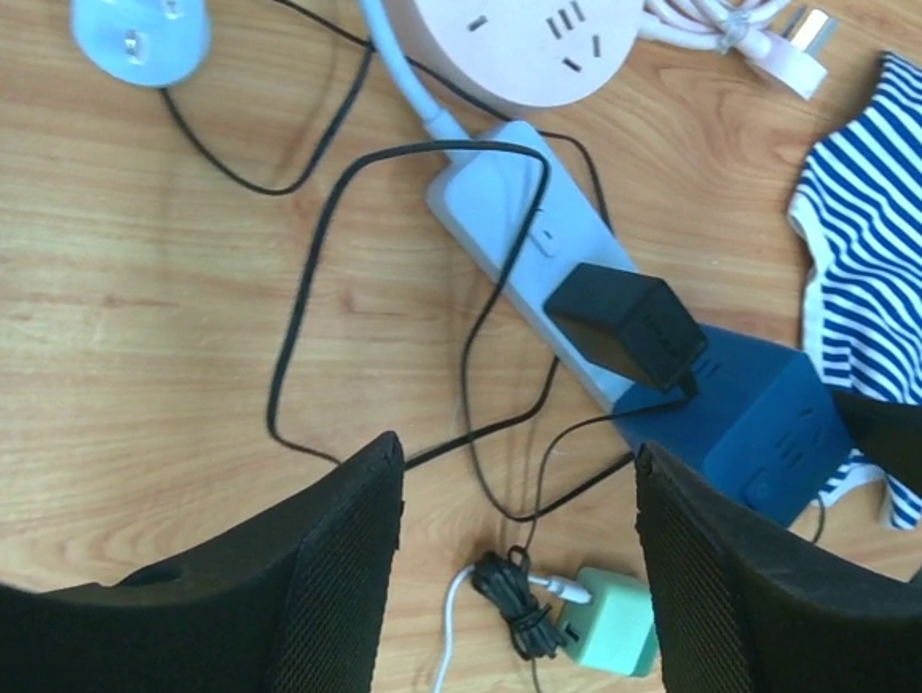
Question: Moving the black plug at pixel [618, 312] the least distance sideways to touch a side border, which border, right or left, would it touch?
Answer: right

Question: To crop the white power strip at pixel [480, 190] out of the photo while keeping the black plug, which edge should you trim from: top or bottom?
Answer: top

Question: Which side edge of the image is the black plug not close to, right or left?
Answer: left

